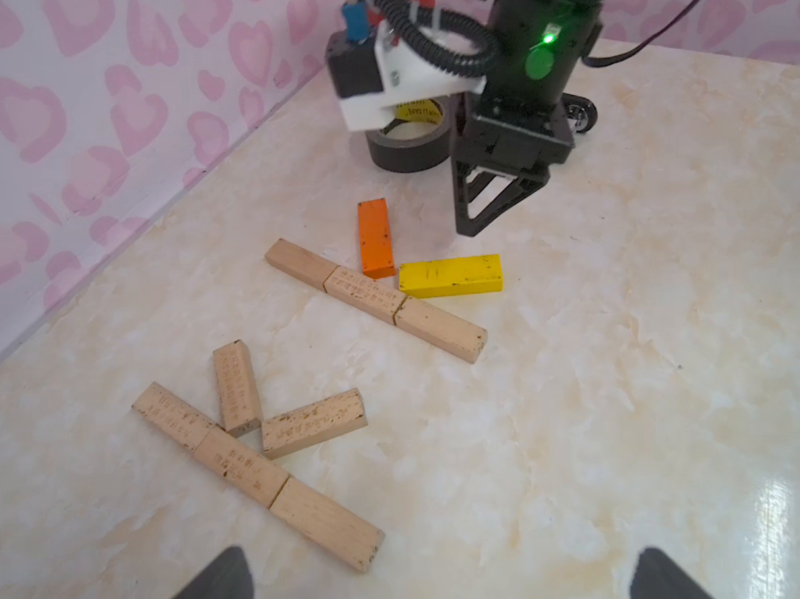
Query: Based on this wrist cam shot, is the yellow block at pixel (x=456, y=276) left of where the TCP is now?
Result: no
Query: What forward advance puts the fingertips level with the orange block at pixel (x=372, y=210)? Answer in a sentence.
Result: The forward distance from the fingertips along the approach axis to the orange block at pixel (x=372, y=210) is 0.377 m.
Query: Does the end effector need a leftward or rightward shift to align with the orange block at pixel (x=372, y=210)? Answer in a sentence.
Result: To grasp the orange block at pixel (x=372, y=210), the jaws have to slide left.
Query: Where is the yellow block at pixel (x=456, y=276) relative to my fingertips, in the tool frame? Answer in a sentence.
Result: Shift 0.013 m to the right, 0.055 m down and 0.295 m forward.
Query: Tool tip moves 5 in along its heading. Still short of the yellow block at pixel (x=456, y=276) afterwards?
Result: yes
